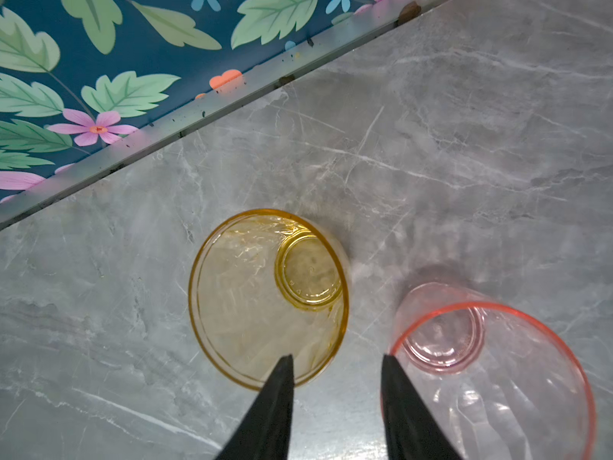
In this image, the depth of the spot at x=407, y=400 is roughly 7.0 cm.
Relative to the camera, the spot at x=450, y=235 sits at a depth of 18.5 cm.
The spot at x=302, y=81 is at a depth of 21.6 cm.
